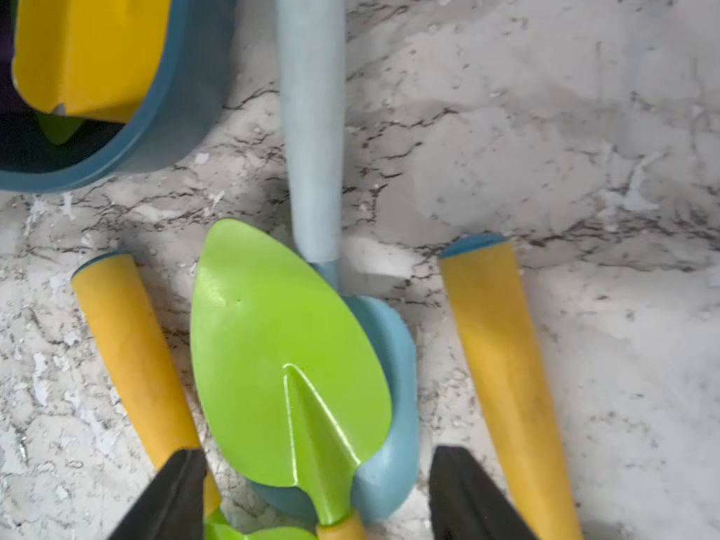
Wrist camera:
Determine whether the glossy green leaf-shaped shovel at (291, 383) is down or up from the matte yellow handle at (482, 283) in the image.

down

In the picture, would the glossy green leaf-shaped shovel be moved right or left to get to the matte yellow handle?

right

